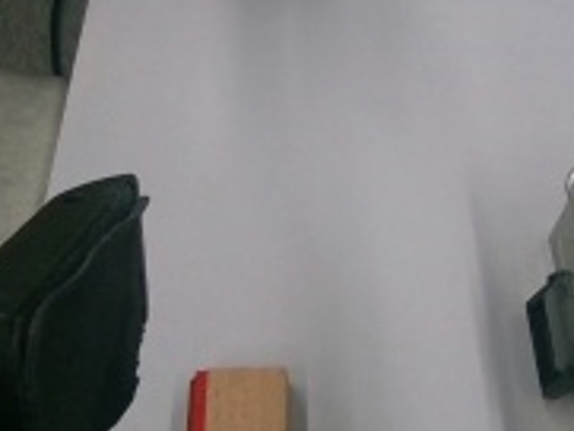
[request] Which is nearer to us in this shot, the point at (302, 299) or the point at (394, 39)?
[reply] the point at (302, 299)
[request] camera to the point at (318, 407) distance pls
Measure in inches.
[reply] 7.4 in
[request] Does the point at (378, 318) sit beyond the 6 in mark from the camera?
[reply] yes
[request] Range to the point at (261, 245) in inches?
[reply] 8.3 in
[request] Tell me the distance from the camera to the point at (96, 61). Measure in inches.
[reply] 9.9 in
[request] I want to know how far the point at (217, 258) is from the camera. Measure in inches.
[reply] 8.3 in
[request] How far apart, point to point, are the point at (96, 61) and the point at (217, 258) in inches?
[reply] 3.6 in
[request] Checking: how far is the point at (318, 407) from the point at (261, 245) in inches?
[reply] 2.0 in
